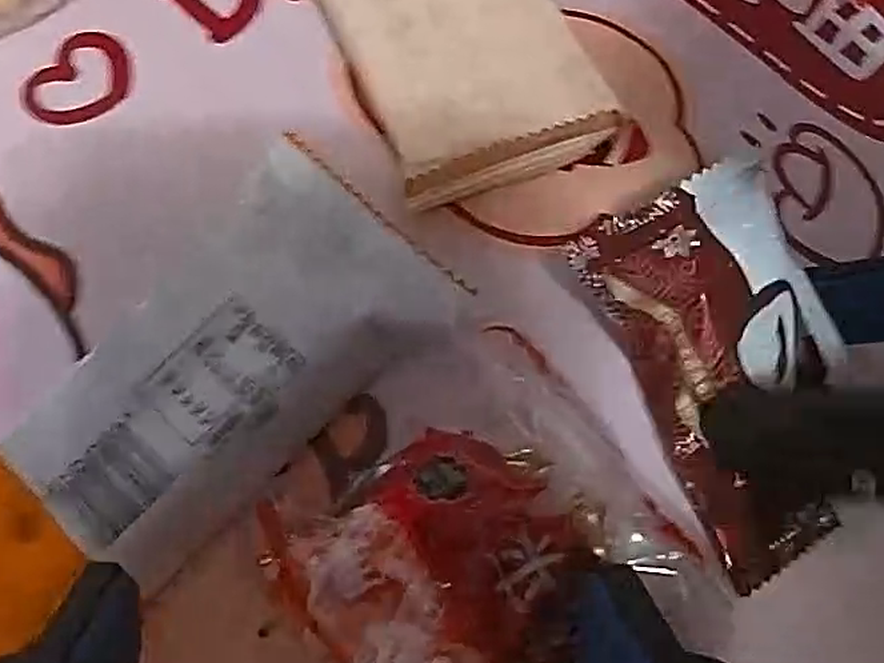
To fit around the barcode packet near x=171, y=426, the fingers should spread 3.8 cm.
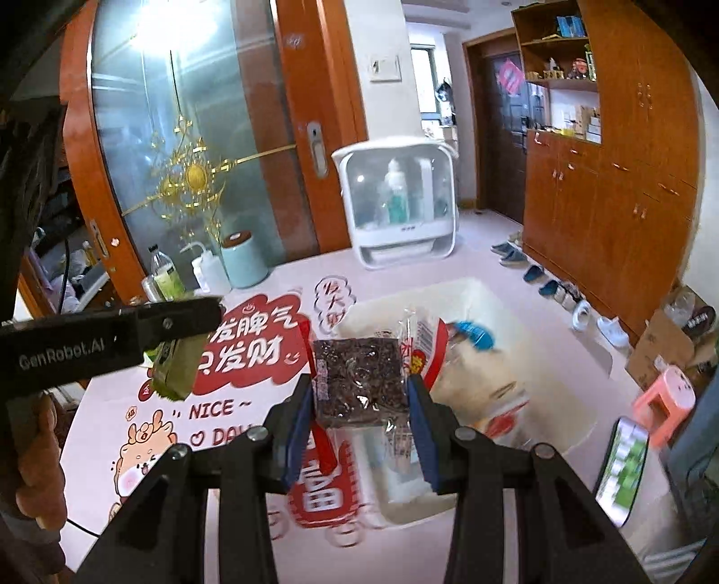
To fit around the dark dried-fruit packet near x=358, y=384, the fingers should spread 4.1 cm.
